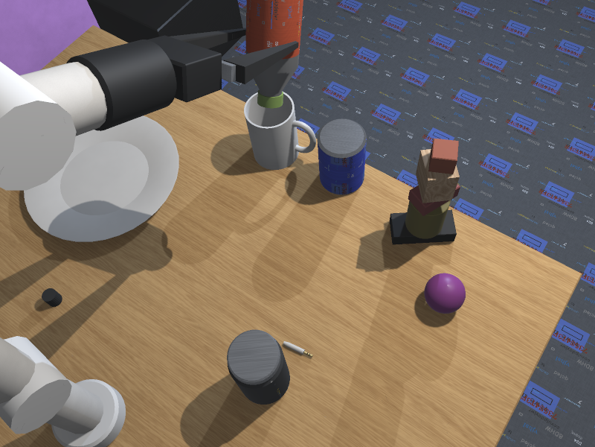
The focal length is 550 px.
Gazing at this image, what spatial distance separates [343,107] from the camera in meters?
1.83

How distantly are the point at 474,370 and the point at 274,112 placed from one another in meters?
0.51

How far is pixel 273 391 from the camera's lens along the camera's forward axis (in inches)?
27.50

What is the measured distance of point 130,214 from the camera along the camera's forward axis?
0.90 m

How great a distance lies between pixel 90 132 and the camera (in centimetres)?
99.4

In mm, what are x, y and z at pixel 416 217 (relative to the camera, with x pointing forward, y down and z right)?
(786, -9, 169)

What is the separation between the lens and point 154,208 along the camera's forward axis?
35.35 inches

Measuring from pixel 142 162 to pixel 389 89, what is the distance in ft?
3.68

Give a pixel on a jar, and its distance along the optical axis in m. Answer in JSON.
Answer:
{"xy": [258, 366], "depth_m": 0.654}

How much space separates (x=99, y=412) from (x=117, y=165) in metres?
0.43

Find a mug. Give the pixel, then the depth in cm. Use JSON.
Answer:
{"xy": [277, 138], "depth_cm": 86.7}

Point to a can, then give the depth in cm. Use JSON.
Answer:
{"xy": [341, 156], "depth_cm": 81.1}

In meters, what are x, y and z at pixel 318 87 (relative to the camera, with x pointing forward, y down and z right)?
(1.883, -0.464, 0.072)

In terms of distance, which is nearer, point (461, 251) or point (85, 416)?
point (85, 416)

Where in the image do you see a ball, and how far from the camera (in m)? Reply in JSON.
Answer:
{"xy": [445, 293], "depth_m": 0.752}

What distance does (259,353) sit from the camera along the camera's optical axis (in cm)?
66.2

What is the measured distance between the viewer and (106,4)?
172.5cm

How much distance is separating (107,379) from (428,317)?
46.7 centimetres

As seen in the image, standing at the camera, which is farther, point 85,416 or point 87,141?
point 87,141

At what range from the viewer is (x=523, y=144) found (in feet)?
5.61
